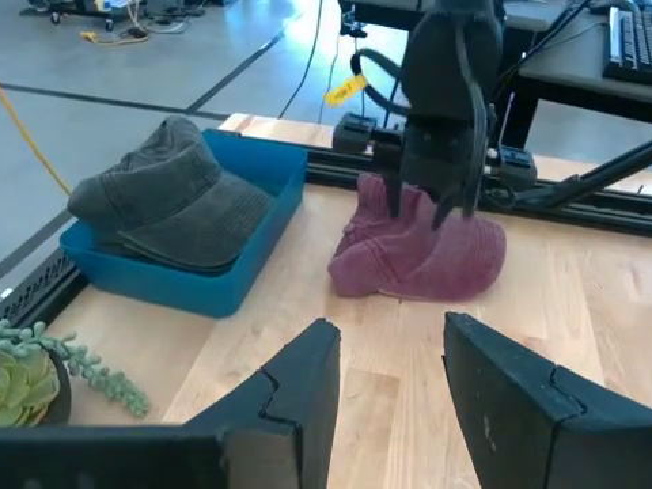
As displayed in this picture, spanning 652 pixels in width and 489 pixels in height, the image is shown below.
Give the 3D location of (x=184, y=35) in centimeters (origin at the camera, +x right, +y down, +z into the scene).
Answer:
(-121.1, -178.7, 382.6)

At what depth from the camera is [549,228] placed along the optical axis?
0.558 meters

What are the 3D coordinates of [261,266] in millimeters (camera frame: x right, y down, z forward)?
(-71, 25, 496)

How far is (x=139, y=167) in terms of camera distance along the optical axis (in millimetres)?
435

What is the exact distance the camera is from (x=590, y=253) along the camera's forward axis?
1.720 feet

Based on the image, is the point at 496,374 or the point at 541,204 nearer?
the point at 496,374

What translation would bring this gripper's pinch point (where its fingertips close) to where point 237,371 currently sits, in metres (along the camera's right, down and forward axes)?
(-0.097, 0.097, 0.298)

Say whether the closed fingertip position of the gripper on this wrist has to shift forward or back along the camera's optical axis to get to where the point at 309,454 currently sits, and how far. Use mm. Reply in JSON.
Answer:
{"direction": "back", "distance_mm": 42}

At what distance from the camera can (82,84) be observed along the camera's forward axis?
3032 mm

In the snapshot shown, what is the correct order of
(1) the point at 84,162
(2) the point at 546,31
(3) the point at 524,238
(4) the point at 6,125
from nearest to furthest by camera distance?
(3) the point at 524,238 < (2) the point at 546,31 < (1) the point at 84,162 < (4) the point at 6,125

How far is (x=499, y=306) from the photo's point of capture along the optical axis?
0.461 m

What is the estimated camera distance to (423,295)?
1.531 feet

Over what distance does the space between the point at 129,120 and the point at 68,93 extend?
2.076ft

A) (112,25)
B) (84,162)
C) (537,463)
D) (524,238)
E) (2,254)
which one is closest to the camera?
(537,463)

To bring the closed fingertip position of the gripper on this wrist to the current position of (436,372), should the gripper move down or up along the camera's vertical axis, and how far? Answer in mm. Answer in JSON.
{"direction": "down", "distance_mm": 99}

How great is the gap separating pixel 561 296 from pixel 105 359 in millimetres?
472

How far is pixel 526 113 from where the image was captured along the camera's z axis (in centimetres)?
87.2

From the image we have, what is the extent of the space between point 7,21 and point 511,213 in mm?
5066

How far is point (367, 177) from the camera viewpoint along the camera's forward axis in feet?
1.783

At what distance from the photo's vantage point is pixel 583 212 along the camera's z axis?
55.8cm

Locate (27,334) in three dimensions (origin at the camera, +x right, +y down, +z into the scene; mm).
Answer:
(-229, 70, 346)

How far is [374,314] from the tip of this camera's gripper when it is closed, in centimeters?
35.2

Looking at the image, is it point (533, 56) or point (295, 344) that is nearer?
point (295, 344)

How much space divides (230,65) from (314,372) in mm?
3591

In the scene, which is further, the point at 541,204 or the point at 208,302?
the point at 541,204

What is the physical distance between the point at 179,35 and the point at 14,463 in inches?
171.99

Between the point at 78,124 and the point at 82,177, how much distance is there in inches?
23.93
